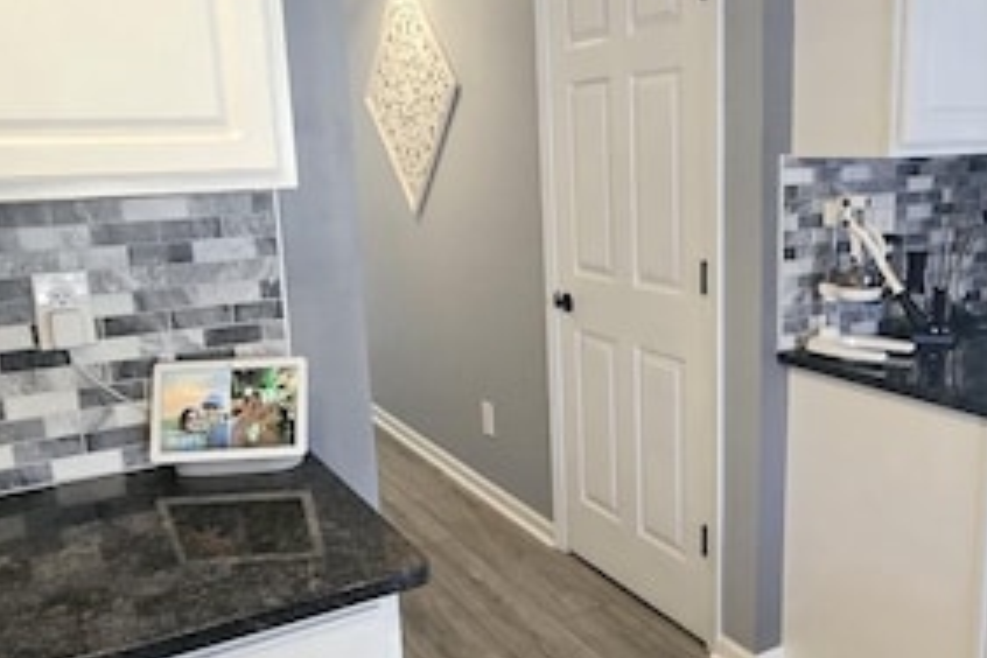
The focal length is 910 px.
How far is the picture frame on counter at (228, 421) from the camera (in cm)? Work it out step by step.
Opposite edges: (149, 414), (308, 414)
True size ≈ 26.5 cm
Size in pixels = 308 - 149 = 159 px
Depth = focal length × true size / size in pixels = 910 × 26.5 / 159 = 151.7 cm
